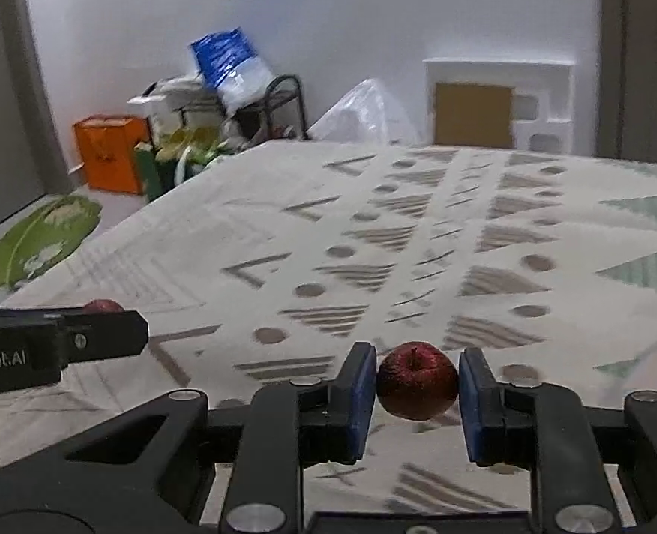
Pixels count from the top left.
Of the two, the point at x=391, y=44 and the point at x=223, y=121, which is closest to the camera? the point at x=391, y=44
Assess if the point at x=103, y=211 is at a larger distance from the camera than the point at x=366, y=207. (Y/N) Y
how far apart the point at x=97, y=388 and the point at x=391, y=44 1.7 metres
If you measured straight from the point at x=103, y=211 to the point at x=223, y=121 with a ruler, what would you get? 0.8 metres
